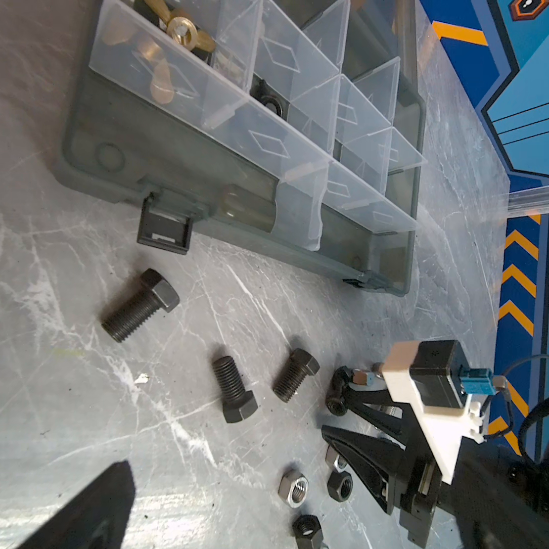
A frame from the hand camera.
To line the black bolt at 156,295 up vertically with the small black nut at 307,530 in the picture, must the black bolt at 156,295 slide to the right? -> Yes
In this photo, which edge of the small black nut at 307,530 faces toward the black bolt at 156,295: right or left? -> Left
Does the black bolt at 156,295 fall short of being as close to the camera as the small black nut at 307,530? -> No
